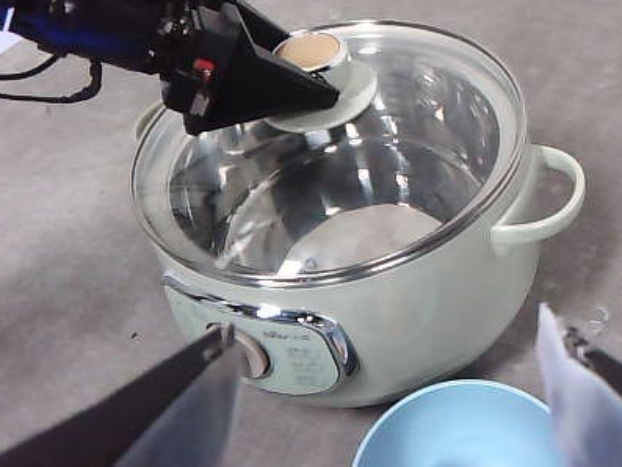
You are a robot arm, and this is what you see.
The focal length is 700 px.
<question>How far away from the viewer does the plate near 400,456 sit? A rough figure will do.</question>
<answer>~386 mm</answer>
<question>distance from camera to point 372,318? A rough figure will do.</question>
<answer>~367 mm</answer>
<question>Is it point 85,191 or point 104,387 that's farther from the camera?</question>
<answer>point 85,191</answer>
<question>Give me the depth of point 563,159. A rough figure will do.</question>
<answer>~387 mm</answer>
<question>Of the two, point 16,190 and point 376,275, which is closest to the camera?</question>
<answer>point 376,275</answer>
<question>What's the z-distance of point 88,271 from the camera? A rough figure will do.</question>
<answer>~598 mm</answer>
<question>distance from point 85,191 to the plate near 400,456? A rough figure will do.</question>
<answer>~414 mm</answer>
